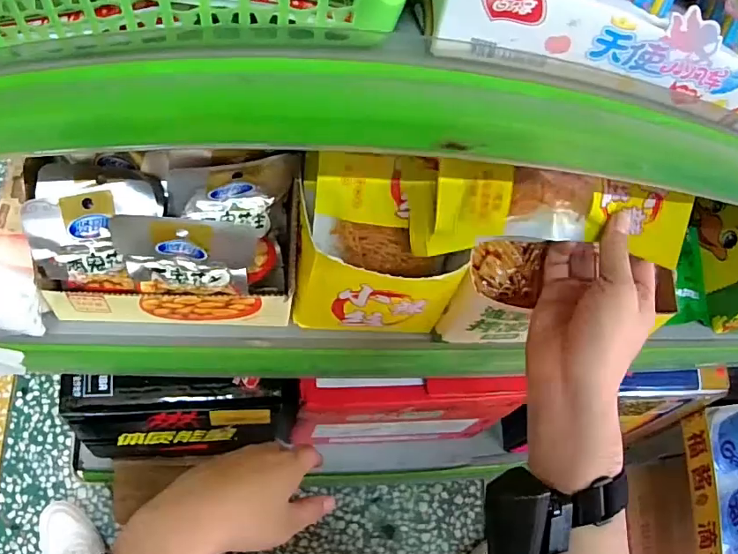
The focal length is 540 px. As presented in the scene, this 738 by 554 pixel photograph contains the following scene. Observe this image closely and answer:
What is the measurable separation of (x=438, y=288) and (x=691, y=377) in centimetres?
40.1

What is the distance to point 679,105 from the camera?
8.72 inches

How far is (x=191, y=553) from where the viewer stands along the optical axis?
26.4 centimetres

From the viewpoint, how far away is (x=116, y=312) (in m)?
0.378

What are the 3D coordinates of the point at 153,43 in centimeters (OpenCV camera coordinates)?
(-7.3, -8.6, 17.2)

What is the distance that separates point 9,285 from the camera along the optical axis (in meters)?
0.341

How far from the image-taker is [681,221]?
0.322 meters

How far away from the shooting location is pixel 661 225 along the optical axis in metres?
0.330

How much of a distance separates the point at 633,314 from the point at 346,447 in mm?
480

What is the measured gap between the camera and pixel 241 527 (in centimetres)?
29.2

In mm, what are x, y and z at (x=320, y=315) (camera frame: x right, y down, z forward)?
(-37, 29, 408)

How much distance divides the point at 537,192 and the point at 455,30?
0.501 ft

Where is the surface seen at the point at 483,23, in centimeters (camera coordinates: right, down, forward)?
(4.8, -9.4, 18.7)

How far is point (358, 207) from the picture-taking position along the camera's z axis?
0.358m

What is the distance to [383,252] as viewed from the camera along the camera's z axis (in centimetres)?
38.2
